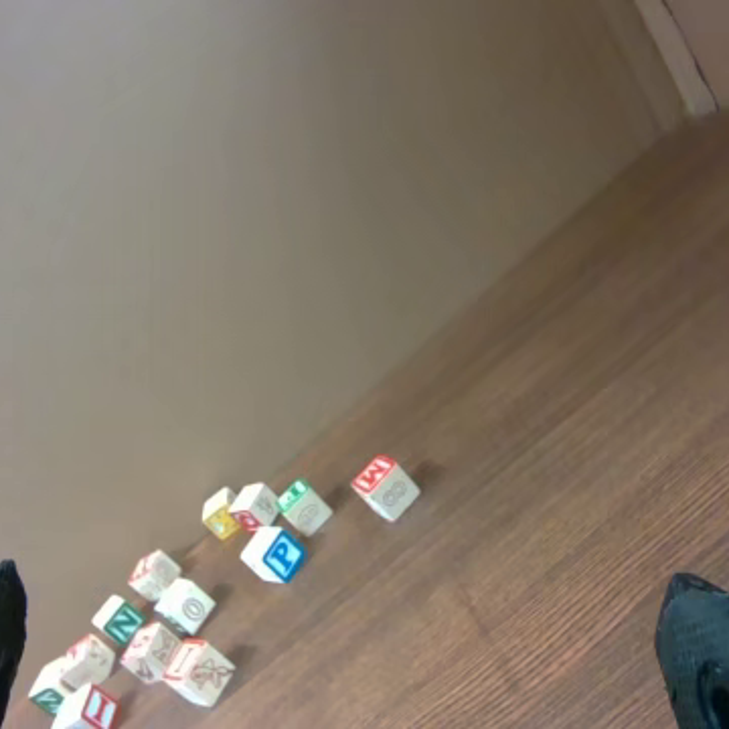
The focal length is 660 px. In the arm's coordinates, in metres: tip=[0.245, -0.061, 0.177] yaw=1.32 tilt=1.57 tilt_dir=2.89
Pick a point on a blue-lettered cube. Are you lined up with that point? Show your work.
Blue-lettered cube: at (274, 553)
Where the gripper would land if lowered vertically: below the picture
Gap right in the picture ≈ -0.200 m
Gap up in the picture ≈ 0.314 m
Picture right, in the arm's axes = (cos(yaw), sin(yaw)) = (cos(1.32), sin(1.32)) = (0.248, 0.969)
Picture up, in the arm's axes = (-sin(yaw), cos(yaw)) = (-0.969, 0.248)
Move = gap right · picture right + gap up · picture up = -0.200 · (0.248, 0.969) + 0.314 · (-0.969, 0.248) = (-0.354, -0.116) m
Goal = tip + move = (0.245, -0.061) + (-0.354, -0.116) = (-0.109, -0.177) m
Distance to move = √((-0.354)² + (-0.116)²) = 0.373 m
Lined up (within 0.02 m)? 0.373 ≥ 0.02, so no
